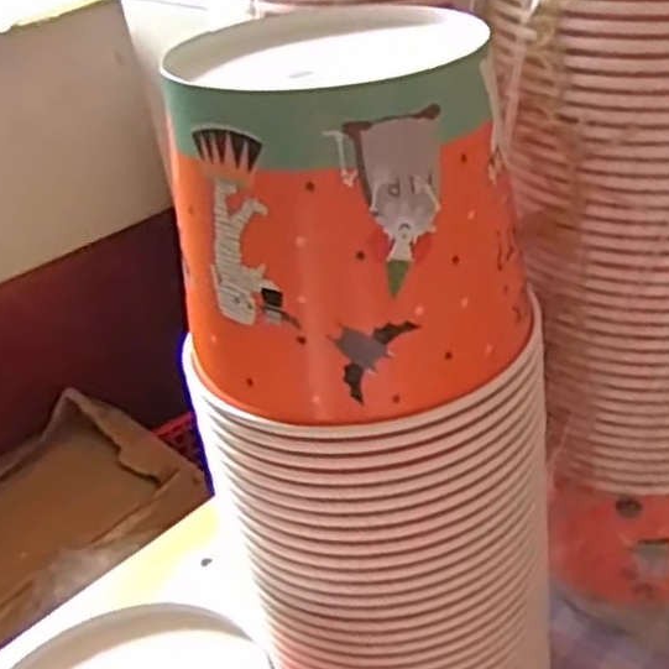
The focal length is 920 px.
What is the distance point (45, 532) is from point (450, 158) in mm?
848

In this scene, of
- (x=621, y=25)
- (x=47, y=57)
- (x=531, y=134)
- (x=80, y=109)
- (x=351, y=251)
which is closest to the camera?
(x=351, y=251)

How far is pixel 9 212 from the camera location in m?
1.26

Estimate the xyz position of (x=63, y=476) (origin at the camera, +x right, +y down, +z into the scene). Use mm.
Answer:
(-305, 161, 1107)

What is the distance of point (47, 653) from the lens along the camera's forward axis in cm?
43.3

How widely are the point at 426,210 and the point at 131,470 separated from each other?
0.86 meters

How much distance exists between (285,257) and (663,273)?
7.27 inches

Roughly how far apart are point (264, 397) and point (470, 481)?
0.14 m

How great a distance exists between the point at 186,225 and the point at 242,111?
0.07m

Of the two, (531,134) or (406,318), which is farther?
(531,134)

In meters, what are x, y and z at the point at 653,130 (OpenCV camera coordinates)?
(0.140, -0.090, 0.388)

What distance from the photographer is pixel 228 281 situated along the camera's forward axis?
36.3 centimetres

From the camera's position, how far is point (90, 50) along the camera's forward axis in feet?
3.80

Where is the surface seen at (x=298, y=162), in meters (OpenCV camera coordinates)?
(-0.012, -0.061, 0.325)

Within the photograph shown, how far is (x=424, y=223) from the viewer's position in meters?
0.34

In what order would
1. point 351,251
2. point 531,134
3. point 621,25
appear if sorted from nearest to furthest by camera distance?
point 351,251
point 621,25
point 531,134

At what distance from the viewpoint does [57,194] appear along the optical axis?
4.283ft

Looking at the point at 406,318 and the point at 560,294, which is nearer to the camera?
the point at 406,318

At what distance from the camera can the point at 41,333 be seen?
3.671 feet

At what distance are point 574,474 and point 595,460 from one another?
0.02 metres

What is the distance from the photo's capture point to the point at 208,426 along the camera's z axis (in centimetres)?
42.3

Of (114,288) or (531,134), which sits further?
(114,288)

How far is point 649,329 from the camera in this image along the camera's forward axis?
0.43 m
